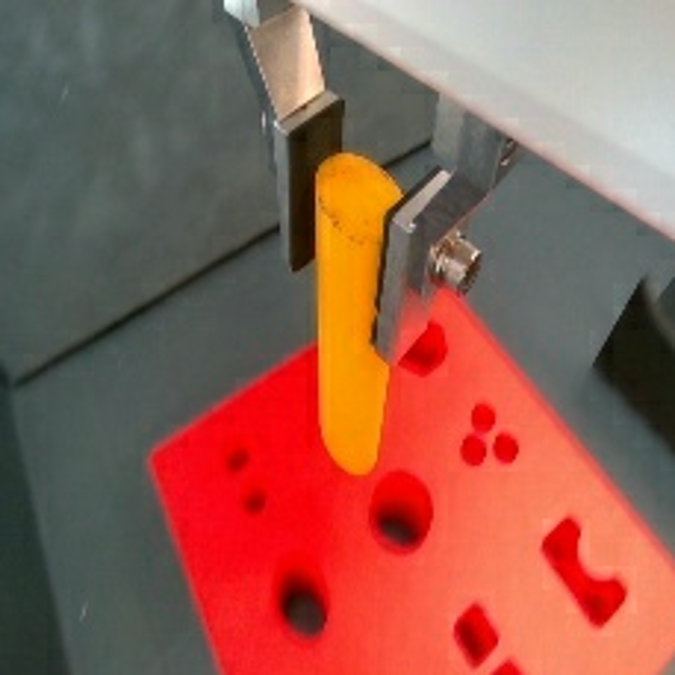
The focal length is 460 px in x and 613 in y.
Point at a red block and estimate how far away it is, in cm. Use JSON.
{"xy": [487, 590], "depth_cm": 24.9}
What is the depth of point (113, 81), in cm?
37.4
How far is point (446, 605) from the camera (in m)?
0.246
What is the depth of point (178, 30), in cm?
38.8
